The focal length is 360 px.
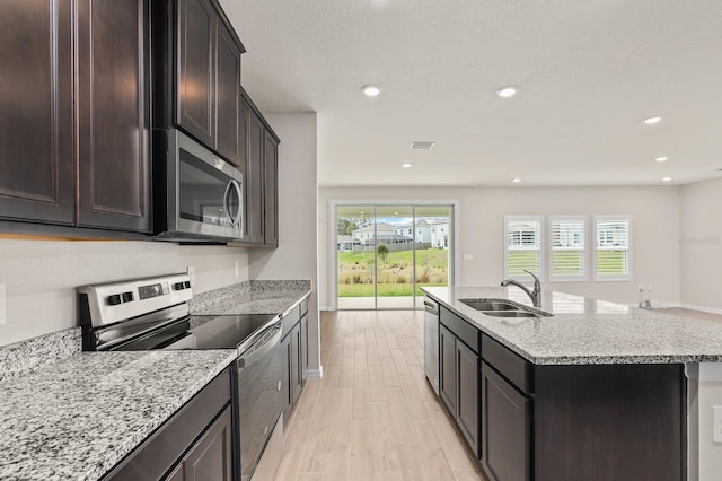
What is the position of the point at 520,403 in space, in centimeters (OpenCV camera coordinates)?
(66, 67, 146)

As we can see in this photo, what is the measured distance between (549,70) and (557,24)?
0.59m

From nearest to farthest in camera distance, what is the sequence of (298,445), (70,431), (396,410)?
(70,431) → (298,445) → (396,410)

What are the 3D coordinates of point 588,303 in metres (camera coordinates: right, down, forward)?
(1.63, 0.45, 2.54)

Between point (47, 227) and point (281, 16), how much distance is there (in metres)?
1.66

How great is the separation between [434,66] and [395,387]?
108 inches

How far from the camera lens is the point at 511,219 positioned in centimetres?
749

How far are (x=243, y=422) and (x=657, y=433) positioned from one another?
1668 mm

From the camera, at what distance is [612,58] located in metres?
2.40

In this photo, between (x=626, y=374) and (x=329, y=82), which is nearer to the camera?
(x=626, y=374)

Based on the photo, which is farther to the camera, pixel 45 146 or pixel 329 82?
pixel 329 82

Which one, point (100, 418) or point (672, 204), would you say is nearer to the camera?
point (100, 418)

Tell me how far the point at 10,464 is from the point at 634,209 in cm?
947

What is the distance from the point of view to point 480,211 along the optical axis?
24.6ft

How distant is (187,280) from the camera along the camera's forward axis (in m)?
2.19

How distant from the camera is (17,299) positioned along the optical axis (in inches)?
46.0

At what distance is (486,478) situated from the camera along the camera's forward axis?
1987 mm

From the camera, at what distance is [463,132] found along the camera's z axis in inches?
157

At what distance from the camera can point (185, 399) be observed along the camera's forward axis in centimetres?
101

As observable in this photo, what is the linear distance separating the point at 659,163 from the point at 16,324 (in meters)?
7.27

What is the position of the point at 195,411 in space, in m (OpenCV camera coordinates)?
(-0.51, 0.53, 1.10)

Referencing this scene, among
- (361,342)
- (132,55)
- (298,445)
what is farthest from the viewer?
(361,342)

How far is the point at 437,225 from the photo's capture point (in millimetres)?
7539
